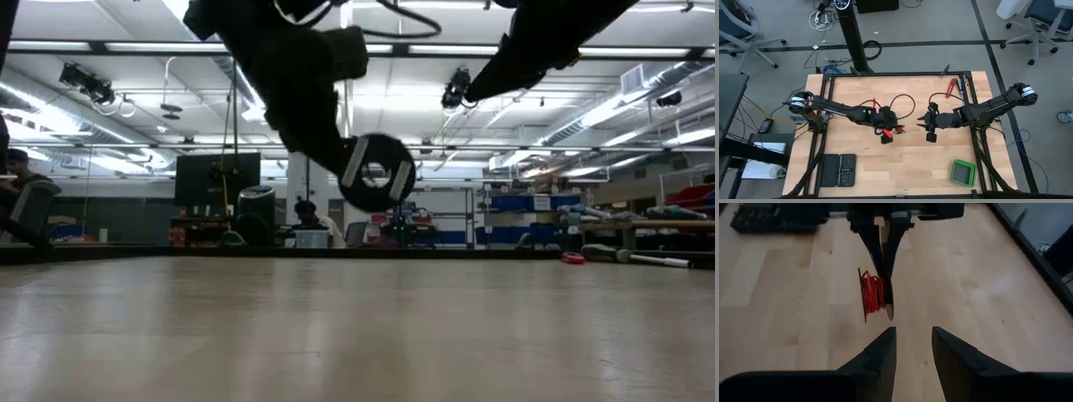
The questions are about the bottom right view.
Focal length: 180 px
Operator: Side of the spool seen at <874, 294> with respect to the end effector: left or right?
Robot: Left
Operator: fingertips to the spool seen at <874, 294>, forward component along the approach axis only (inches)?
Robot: 4.2 in
